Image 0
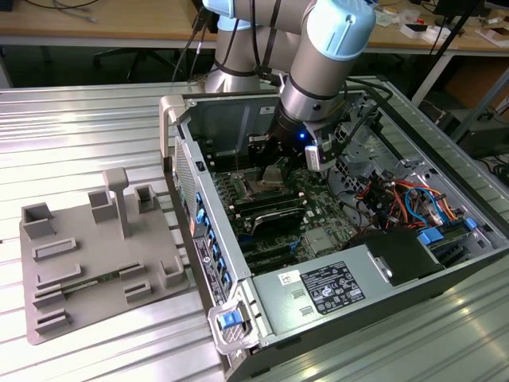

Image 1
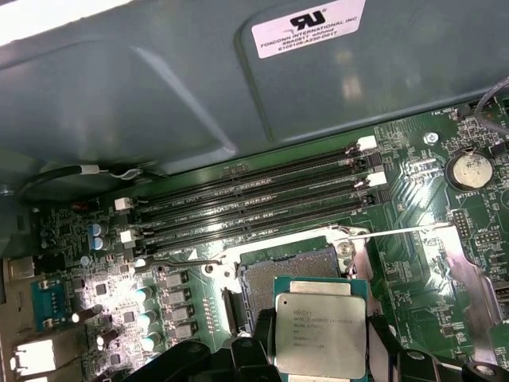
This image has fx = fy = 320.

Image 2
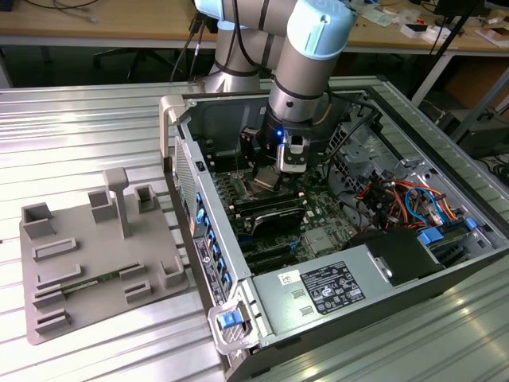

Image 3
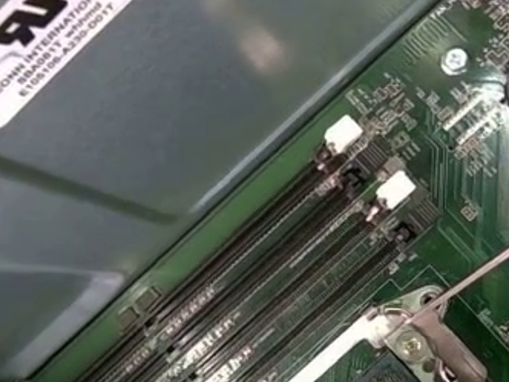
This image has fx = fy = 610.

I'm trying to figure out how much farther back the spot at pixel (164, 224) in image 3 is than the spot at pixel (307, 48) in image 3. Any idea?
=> 2.5 centimeters.
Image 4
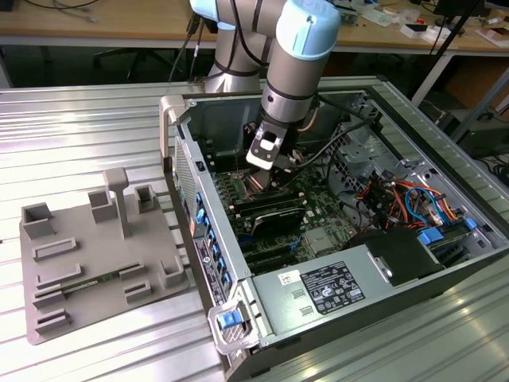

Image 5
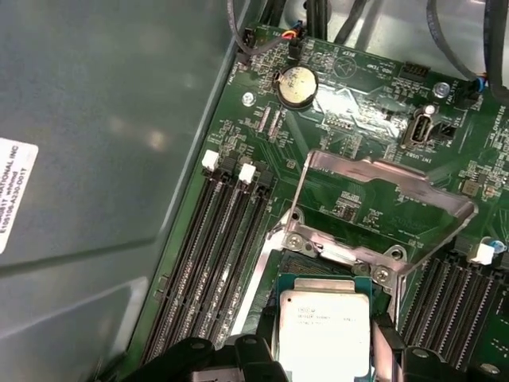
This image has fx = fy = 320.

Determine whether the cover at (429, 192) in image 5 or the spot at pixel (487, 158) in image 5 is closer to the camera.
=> The cover at (429, 192) in image 5.
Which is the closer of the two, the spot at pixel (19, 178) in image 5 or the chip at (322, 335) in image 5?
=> The spot at pixel (19, 178) in image 5.
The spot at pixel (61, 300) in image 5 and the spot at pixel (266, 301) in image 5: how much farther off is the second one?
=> 5.8 centimeters.
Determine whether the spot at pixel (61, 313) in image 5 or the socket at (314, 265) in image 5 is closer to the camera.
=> The spot at pixel (61, 313) in image 5.
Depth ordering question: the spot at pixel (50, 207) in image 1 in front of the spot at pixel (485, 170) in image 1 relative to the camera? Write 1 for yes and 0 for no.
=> 0
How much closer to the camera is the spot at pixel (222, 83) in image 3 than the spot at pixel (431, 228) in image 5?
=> 3.3 centimeters.
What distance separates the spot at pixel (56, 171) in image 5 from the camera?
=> 8.9 centimeters.
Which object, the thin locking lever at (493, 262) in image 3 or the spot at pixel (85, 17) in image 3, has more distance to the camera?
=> The thin locking lever at (493, 262) in image 3.
